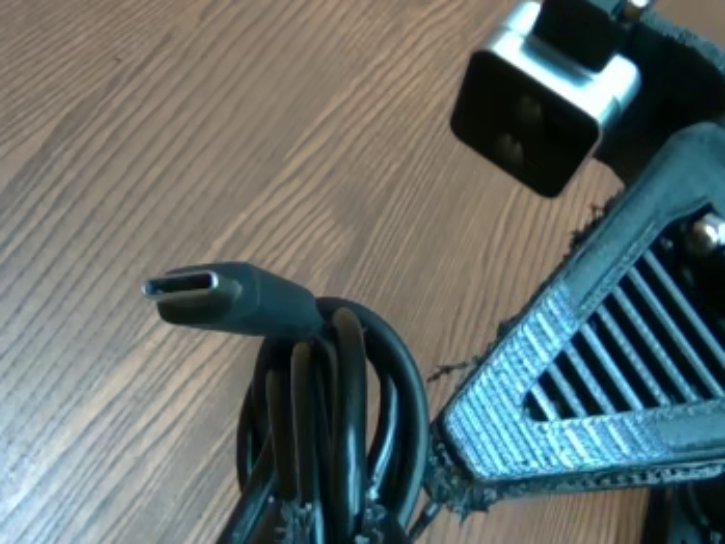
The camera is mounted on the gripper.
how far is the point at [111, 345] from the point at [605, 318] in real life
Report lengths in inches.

11.8

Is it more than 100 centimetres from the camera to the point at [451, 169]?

Nope

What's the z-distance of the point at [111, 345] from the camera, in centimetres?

36.4

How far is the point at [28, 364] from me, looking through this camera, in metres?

0.339

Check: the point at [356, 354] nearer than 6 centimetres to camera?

Nope

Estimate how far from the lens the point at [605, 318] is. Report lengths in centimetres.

13.1

